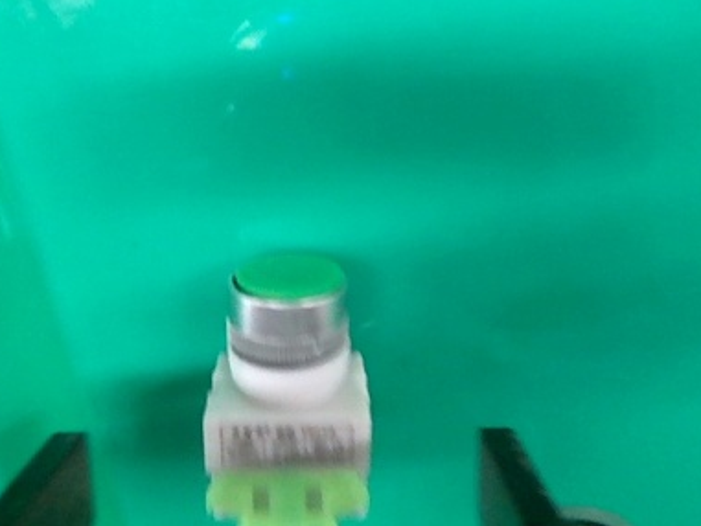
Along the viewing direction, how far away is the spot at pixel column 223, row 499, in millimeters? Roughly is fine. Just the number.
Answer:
164
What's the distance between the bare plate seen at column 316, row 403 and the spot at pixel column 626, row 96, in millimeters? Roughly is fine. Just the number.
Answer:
Not in view
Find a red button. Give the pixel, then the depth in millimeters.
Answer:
Can't see any red button
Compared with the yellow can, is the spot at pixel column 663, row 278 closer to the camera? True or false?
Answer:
Yellow can not found
